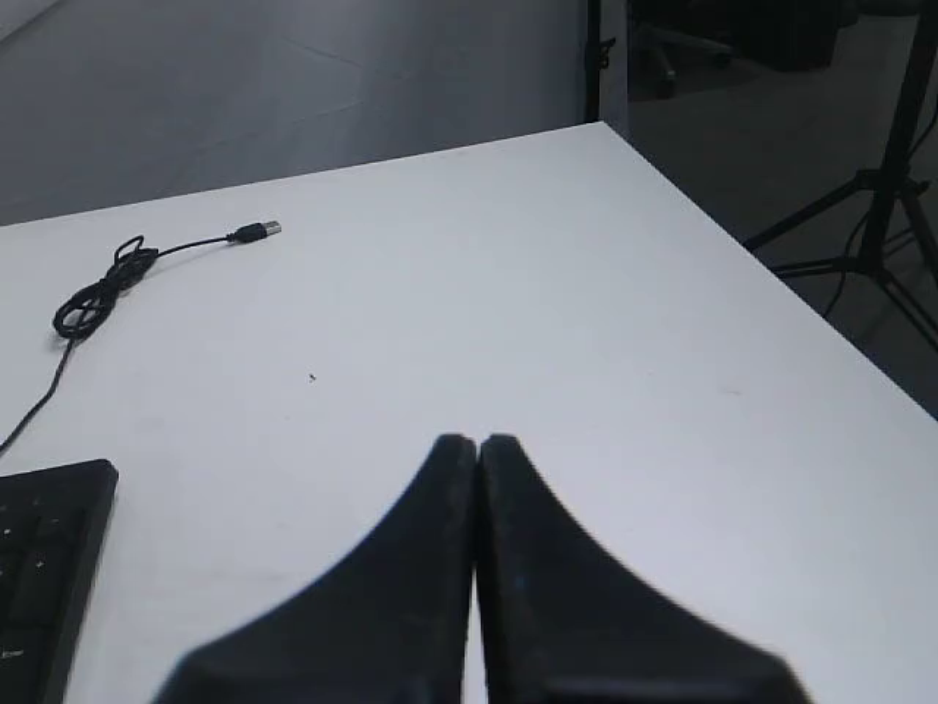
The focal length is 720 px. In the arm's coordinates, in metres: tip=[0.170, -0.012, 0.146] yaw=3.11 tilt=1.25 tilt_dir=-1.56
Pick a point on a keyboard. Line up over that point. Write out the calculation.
Keyboard: at (44, 572)
Going straight down, the gripper lands: below the image
Error right in the image ≈ -0.189 m
Error up in the image ≈ 0.097 m
Image right, in the arm's axes = (cos(yaw), sin(yaw)) = (cos(3.11), sin(3.11)) = (-1.000, 0.032)
Image up, in the arm's axes = (-sin(yaw), cos(yaw)) = (-0.032, -1.000)
Move = error right * image right + error up * image up = -0.189 * (-1.000, 0.032) + 0.097 * (-0.032, -1.000) = (0.186, -0.103) m
Target = tip + move = (0.170, -0.012) + (0.186, -0.103) = (0.356, -0.115) m
Distance to move = sqrt(0.186^2 + (-0.103)^2) = 0.213 m
Already lined up (within 0.02 m)? 0.213 >= 0.02, so no
